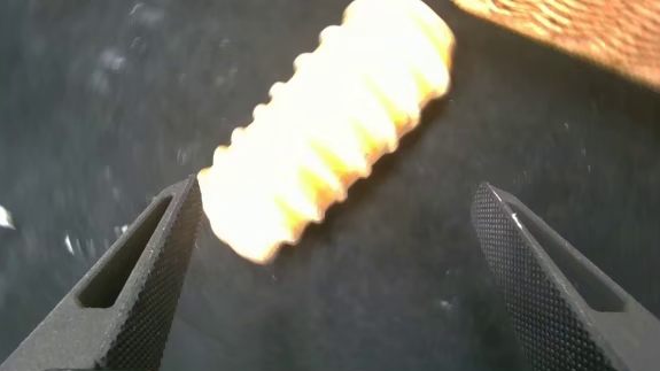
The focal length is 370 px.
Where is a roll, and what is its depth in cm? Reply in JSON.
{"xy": [328, 126], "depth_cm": 16.7}
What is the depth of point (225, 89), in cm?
21.2
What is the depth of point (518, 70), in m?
0.19
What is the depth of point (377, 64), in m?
0.17
